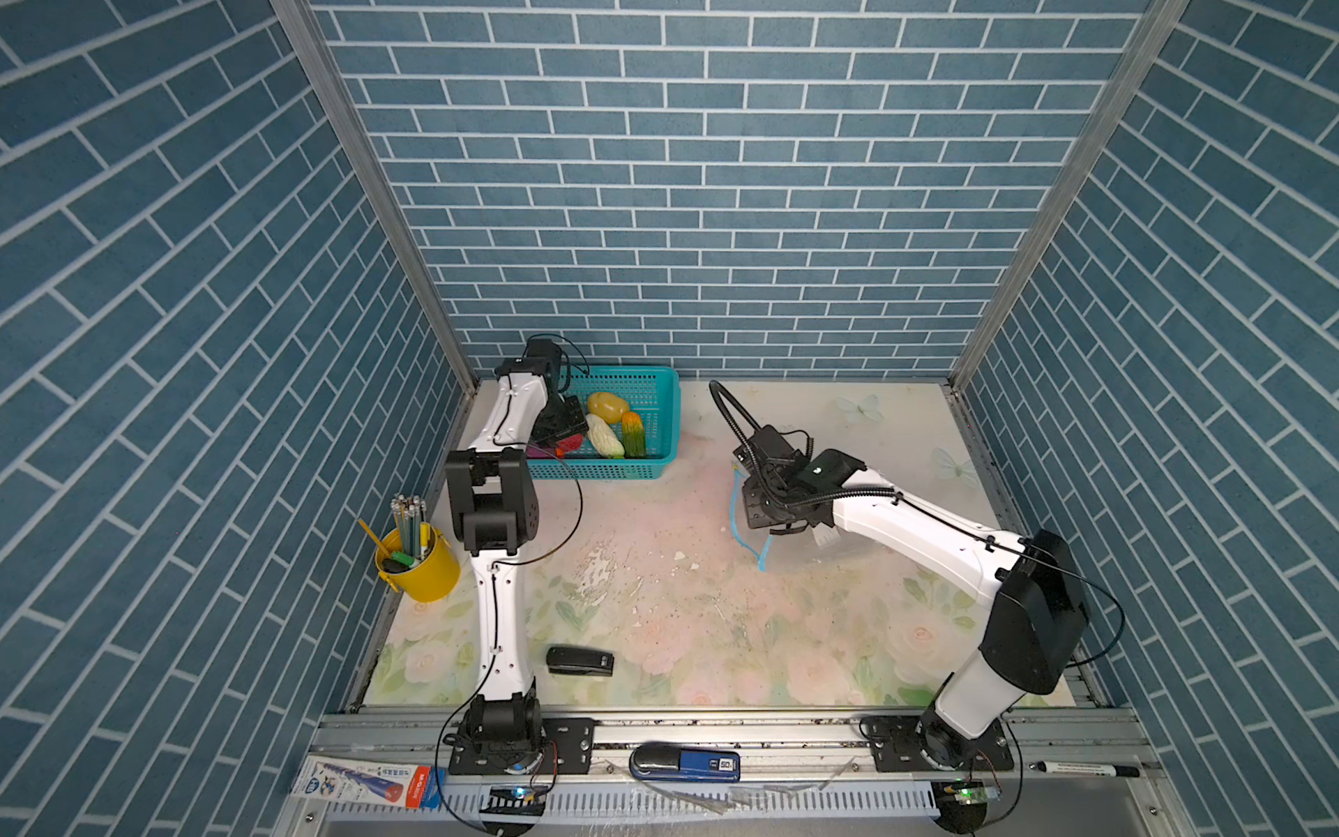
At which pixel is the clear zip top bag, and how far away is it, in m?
(773, 548), 0.811 m
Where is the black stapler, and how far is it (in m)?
(562, 660), 0.799 m
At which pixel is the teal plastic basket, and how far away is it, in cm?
(654, 393), 114.4 cm
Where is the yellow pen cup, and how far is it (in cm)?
(436, 577), 82.3 cm
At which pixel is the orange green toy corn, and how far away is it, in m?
(632, 430), 1.080 m
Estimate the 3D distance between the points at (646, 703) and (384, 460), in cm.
62.7
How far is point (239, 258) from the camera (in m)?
0.63
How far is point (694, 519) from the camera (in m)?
1.00
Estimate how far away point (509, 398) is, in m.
0.73
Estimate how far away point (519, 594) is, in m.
0.68
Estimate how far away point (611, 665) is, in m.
0.82
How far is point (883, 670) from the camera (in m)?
0.83
